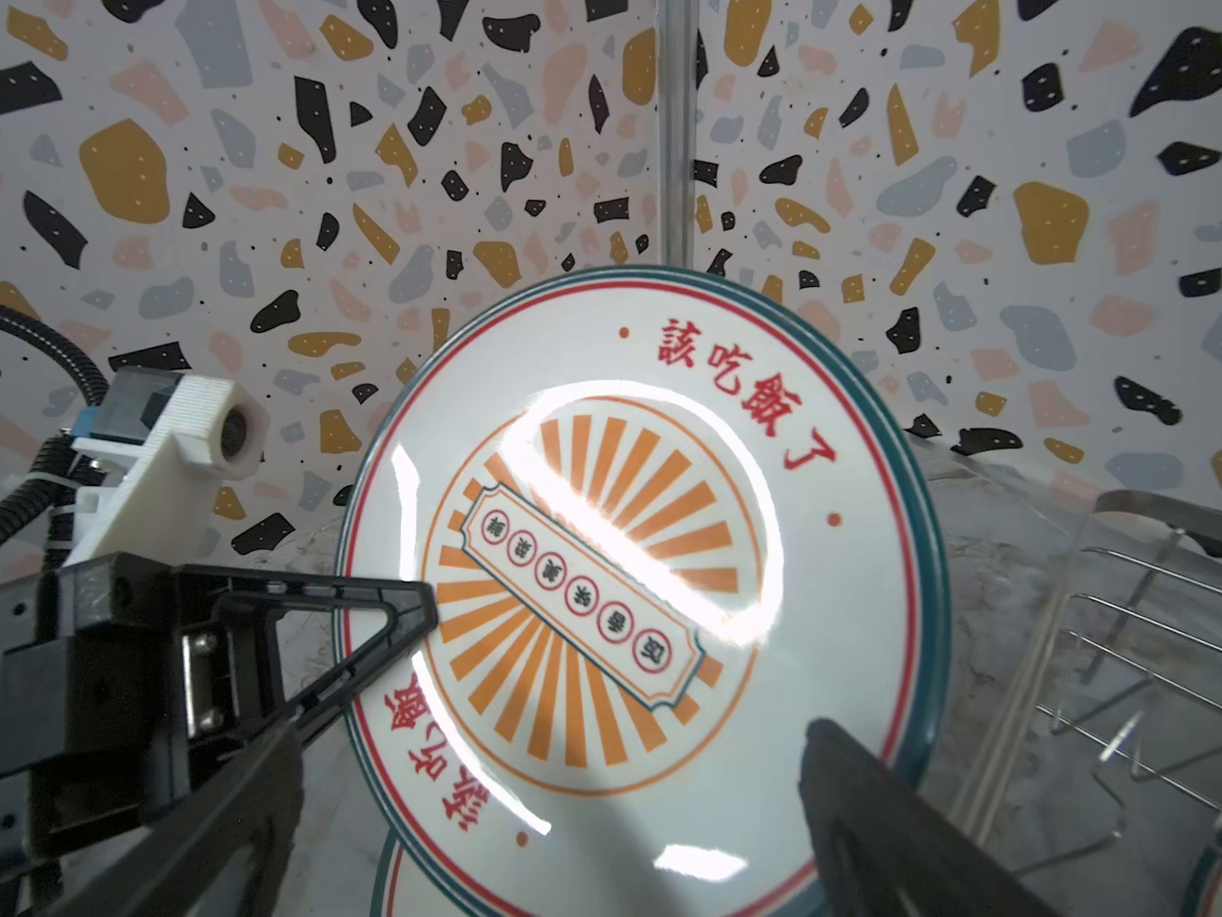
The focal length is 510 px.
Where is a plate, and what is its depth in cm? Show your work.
Location: (643, 479)
Edges: (436, 591), (945, 591)
Apparent size = 945 - 436 = 509 px
Real size ~ 14.3 cm
Distance from the camera = focal length * real size / apparent size = 510 * 14.3 / 509 = 14.3 cm
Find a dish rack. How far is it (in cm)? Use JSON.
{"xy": [1142, 730], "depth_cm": 28.3}
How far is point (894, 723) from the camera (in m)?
0.11
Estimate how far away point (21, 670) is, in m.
0.13
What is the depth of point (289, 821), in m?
0.09
